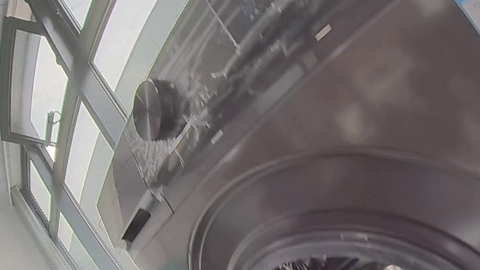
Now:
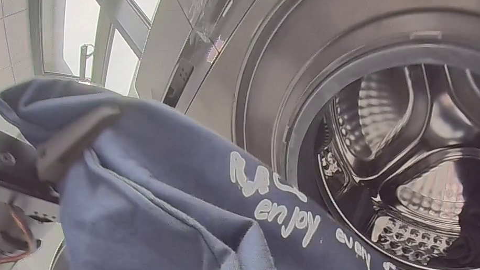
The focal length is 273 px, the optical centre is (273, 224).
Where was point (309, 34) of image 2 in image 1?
[253, 213]
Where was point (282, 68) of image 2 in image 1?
[231, 234]
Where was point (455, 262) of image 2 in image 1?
out of view
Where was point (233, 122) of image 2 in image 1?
[189, 265]
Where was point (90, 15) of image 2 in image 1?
[59, 83]
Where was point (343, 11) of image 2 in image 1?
[282, 202]
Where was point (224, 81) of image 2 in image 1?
[179, 233]
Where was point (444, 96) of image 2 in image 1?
hidden
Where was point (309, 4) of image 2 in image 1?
[252, 190]
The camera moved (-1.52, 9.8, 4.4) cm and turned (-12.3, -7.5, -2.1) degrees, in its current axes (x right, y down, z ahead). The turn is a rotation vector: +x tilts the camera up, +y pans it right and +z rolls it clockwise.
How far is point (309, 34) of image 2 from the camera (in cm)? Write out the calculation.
Same point in image 1: (253, 213)
Lens distortion: too large to triangulate
Estimated depth ≈ 20.4 cm
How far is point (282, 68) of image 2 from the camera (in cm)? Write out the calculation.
Same point in image 1: (231, 234)
Lens distortion: too large to triangulate
Estimated depth ≈ 24.2 cm
